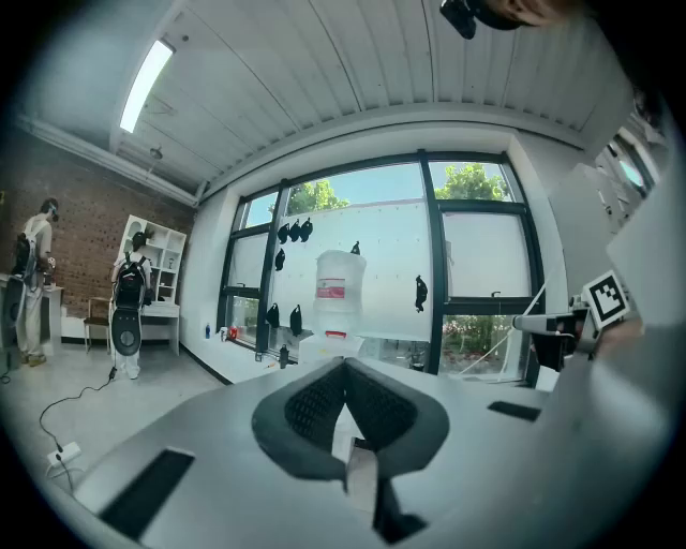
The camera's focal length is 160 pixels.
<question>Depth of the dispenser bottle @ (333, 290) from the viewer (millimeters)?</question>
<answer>~810mm.</answer>
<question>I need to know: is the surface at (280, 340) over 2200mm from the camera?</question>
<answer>No.</answer>
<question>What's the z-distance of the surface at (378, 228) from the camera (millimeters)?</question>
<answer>~1452mm.</answer>
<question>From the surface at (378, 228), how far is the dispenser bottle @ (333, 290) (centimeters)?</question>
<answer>~90.5cm.</answer>
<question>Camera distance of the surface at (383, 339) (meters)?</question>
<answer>~1.294m.</answer>
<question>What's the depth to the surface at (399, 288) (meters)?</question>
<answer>~1.300m.</answer>
